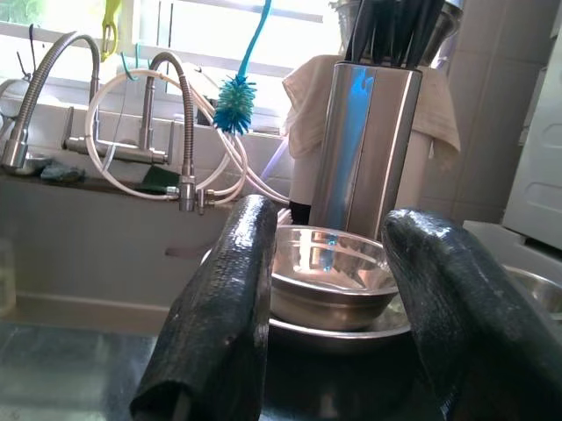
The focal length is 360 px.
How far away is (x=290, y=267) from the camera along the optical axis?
315 mm

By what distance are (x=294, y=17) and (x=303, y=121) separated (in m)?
0.25

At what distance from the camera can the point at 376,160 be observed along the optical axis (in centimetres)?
43.1

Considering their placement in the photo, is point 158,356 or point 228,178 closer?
point 158,356

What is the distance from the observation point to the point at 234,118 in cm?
51.6

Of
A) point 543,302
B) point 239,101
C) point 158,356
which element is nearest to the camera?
point 158,356

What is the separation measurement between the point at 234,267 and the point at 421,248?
0.04 m

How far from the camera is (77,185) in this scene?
613 mm

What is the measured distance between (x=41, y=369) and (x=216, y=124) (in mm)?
403

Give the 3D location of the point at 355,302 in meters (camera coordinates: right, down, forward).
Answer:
(0.051, 0.069, 0.246)

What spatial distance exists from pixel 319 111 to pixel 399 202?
0.18 meters

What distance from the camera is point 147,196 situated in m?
0.60

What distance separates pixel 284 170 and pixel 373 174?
23.8 cm

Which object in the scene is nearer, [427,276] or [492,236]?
[427,276]

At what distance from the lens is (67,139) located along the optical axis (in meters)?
0.61

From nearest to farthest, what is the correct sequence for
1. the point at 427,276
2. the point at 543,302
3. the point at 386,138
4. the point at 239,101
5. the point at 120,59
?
the point at 427,276 → the point at 543,302 → the point at 386,138 → the point at 239,101 → the point at 120,59

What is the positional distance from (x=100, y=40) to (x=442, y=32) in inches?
22.11

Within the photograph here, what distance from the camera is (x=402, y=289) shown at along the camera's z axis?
84mm

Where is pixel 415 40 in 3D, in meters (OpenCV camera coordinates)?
(0.165, -0.200, 0.435)

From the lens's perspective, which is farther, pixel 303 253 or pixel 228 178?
pixel 228 178

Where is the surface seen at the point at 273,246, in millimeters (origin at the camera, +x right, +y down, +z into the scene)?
(-2, 10, 85)

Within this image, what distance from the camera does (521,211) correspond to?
52.6 cm

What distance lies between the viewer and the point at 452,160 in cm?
54.7
